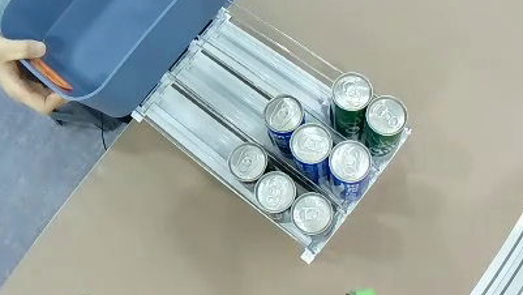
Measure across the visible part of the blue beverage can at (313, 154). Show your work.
Actual size ≈ 4.6 cm
Opposite edges: (291, 154), (329, 154)
Apparent size = 329 − 291 = 38 px
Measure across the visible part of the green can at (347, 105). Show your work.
Actual size ≈ 4.4 cm
Opposite edges: (331, 105), (367, 105)
Apparent size = 367 − 331 = 36 px
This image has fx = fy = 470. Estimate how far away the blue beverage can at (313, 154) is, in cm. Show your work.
Distance from the camera = focal length × actual size ÷ apparent size = 470 × 4.6 ÷ 38 = 56.9 cm
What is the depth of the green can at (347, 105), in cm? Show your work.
Distance from the camera = focal length × actual size ÷ apparent size = 470 × 4.4 ÷ 36 = 57.4 cm
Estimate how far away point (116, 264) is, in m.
0.73
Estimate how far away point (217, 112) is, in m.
0.75
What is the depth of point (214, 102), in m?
0.75
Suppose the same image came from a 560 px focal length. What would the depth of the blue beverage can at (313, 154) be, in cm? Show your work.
Distance from the camera = focal length × actual size ÷ apparent size = 560 × 4.6 ÷ 38 = 67.8 cm
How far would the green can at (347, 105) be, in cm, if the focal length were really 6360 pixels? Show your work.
Distance from the camera = focal length × actual size ÷ apparent size = 6360 × 4.4 ÷ 36 = 777.3 cm
